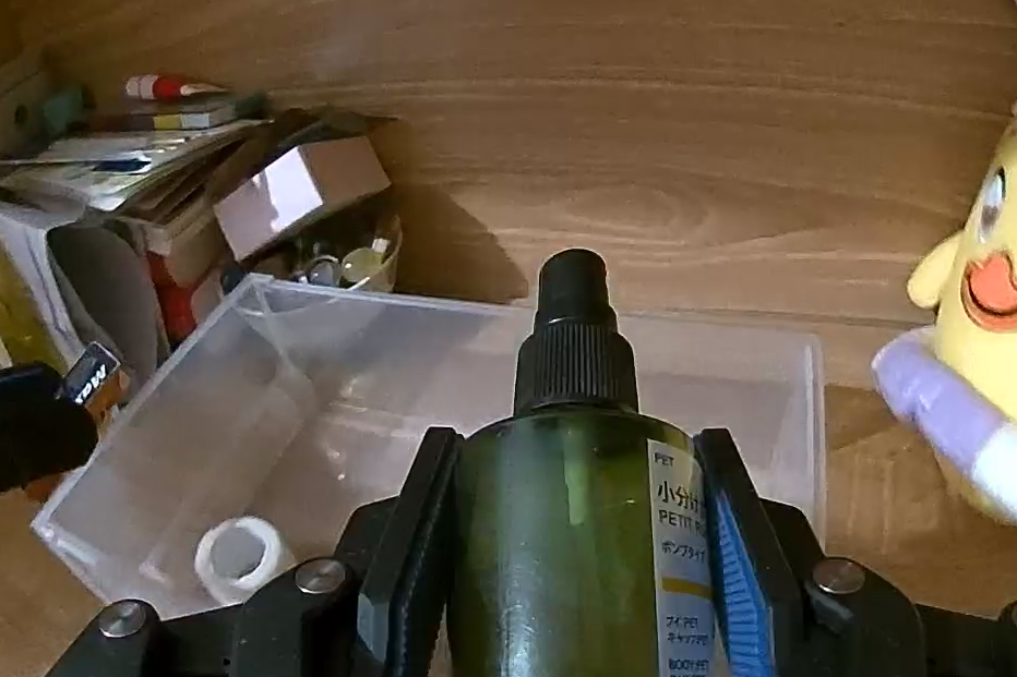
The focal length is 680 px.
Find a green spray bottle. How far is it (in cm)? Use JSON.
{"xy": [581, 625], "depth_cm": 7.8}
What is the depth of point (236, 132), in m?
0.334
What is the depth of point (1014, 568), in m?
0.217
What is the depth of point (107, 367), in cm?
15.2
